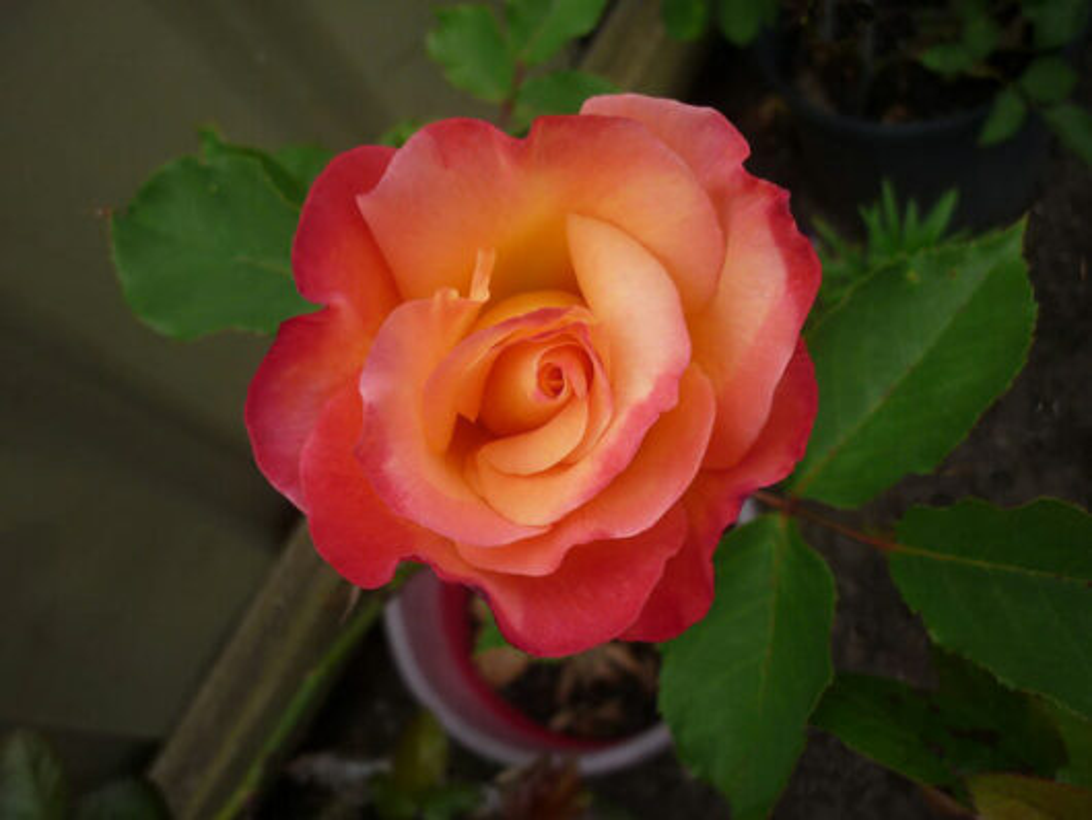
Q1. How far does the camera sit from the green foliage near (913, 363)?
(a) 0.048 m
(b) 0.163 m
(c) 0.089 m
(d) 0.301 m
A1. (d)

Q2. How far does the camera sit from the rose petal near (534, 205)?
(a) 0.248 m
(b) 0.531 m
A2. (a)

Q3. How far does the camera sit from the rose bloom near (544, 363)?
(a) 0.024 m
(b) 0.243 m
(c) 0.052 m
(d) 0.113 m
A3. (b)

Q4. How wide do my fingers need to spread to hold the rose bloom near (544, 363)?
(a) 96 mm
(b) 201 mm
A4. (a)

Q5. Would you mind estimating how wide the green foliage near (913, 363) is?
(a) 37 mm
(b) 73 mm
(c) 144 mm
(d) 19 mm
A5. (a)

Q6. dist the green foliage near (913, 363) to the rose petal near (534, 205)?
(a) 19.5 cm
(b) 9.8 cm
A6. (b)

